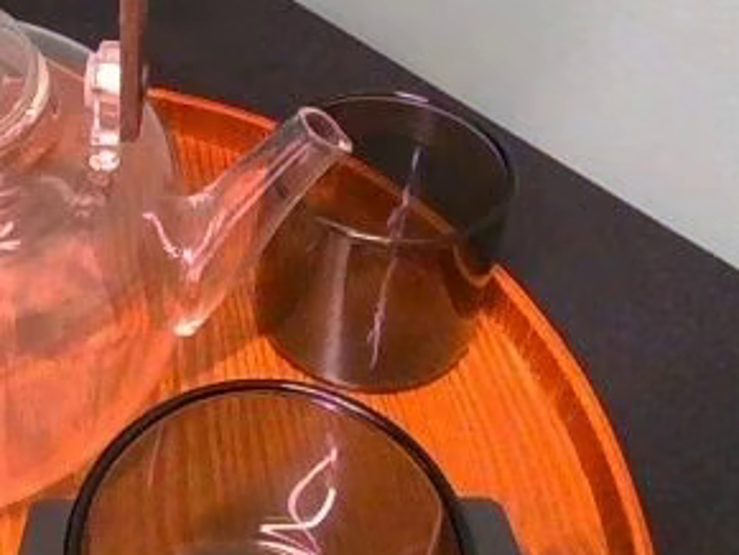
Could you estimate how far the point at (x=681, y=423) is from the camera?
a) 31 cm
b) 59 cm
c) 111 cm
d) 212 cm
a)
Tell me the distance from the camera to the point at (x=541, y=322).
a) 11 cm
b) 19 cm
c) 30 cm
c)
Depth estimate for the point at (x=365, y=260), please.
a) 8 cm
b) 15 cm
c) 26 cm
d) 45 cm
c)
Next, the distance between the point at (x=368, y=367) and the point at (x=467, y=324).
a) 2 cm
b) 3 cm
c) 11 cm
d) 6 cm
b)
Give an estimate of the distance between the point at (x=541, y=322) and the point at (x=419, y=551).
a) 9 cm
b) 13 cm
b)
